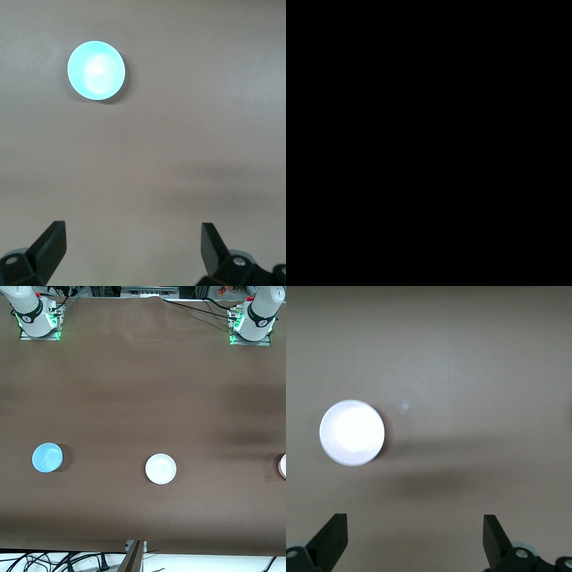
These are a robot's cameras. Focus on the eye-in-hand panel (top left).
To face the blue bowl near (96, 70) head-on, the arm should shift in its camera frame up.
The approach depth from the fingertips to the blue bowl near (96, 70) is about 379 millimeters.
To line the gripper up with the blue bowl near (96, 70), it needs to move 108 millimeters to the left.
